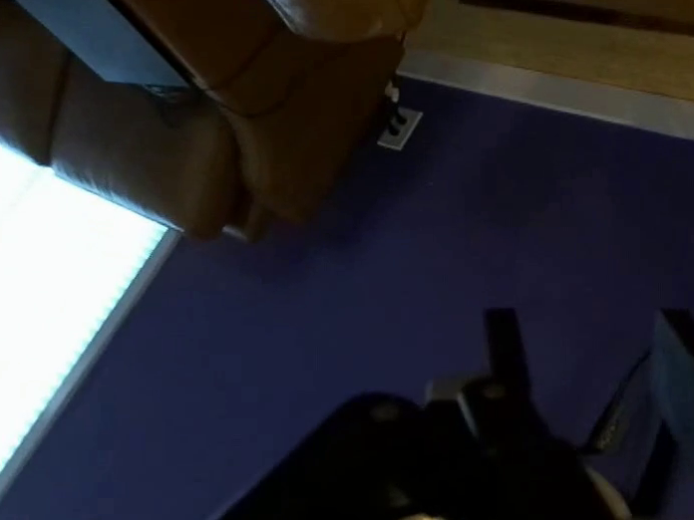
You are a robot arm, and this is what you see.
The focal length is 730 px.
Q1. For this image, determine the depth of the surface at (214, 338). No need to be exact.
A1. 2.2 meters

Q2. For this image, determine the depth of the surface at (172, 324). No need to be exact.
A2. 2.3 meters

Q3. For this image, determine the depth of the surface at (169, 453). No need to be exact.
A3. 2.2 meters

